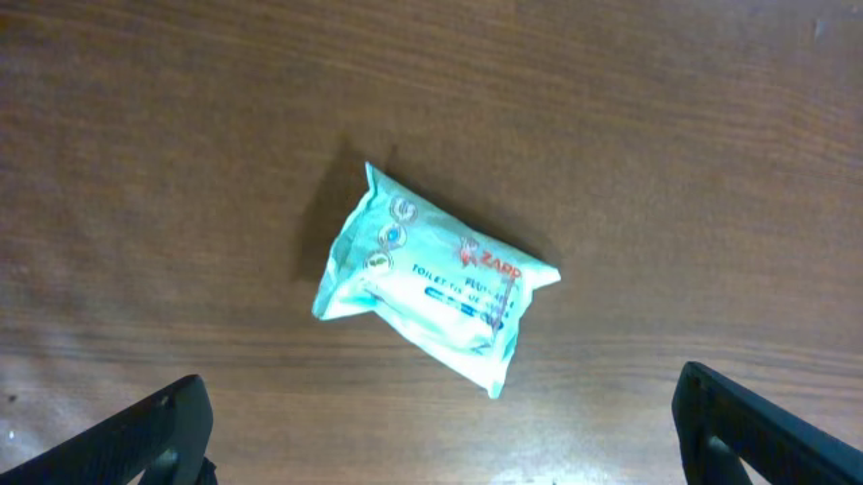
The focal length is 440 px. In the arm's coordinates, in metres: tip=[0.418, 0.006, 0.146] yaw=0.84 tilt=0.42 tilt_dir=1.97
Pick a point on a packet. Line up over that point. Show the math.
Packet: at (418, 270)
Going straight down, the gripper lands at: (382, 293)
Error right in the picture ≈ 0.018 m
Error up in the picture ≈ 0.011 m
Picture right, in the arm's axes = (cos(yaw), sin(yaw)) = (cos(0.84), sin(0.84)) = (0.667, 0.745)
Picture up, in the arm's axes = (-sin(yaw), cos(yaw)) = (-0.745, 0.667)
Move = error right × picture right + error up × picture up = 0.018 × (0.667, 0.745) + 0.011 × (-0.745, 0.667) = (0.004, 0.021) m
New position = tip + move = (0.418, 0.006) + (0.004, 0.021) = (0.422, 0.027) m
Length of the move = √(0.004² + 0.021²) = 0.021 m
Lined up already (within 0.02 m)? 0.021 ≥ 0.02, so no
